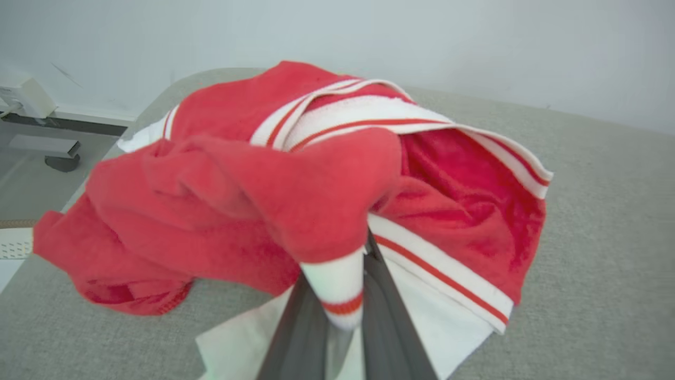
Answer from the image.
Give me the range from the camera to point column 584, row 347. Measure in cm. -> 12.0
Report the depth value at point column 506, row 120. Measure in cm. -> 22.1
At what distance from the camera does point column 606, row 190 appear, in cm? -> 17.8
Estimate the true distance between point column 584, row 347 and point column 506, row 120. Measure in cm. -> 17.7
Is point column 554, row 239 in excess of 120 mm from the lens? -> Yes.
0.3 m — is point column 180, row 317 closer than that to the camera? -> Yes.
